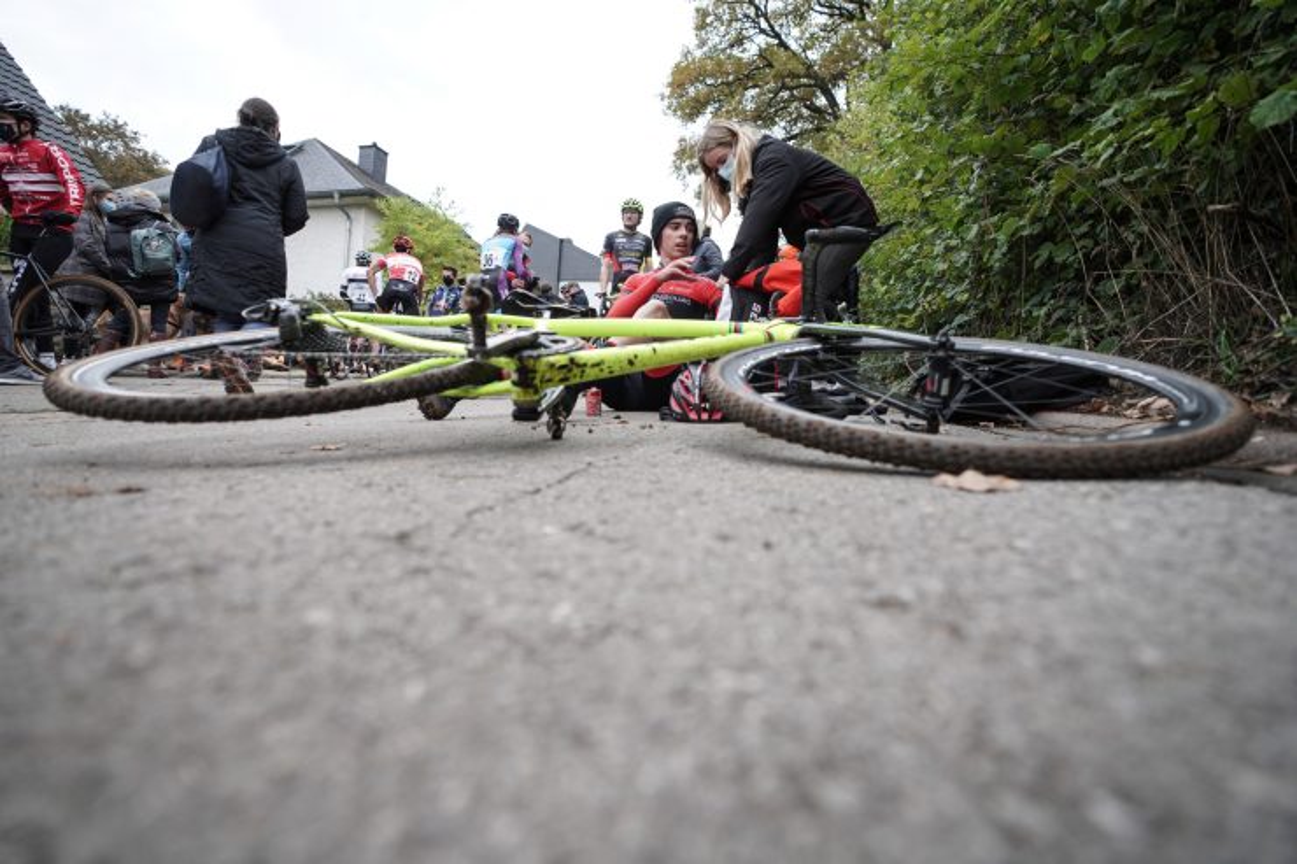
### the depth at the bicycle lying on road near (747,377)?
about 90.1 cm

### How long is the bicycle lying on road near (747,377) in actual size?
about 151.2 cm

